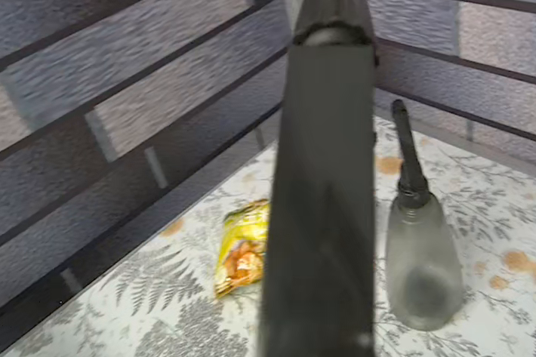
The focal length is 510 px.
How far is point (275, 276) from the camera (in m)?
0.068
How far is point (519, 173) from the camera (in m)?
0.686
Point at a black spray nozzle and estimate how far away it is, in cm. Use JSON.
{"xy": [414, 192], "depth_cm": 46.9}
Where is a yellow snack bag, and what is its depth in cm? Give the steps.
Pixel: (247, 224)
Edge pixels: (237, 287), (247, 204)
Apparent size = sqrt((247 - 237)^2 + (287 - 204)^2) = 84 px
True size: about 9.8 cm
Distance = focal length * true size / apparent size = 510 * 9.8 / 84 = 59.5 cm
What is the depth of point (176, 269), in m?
0.660
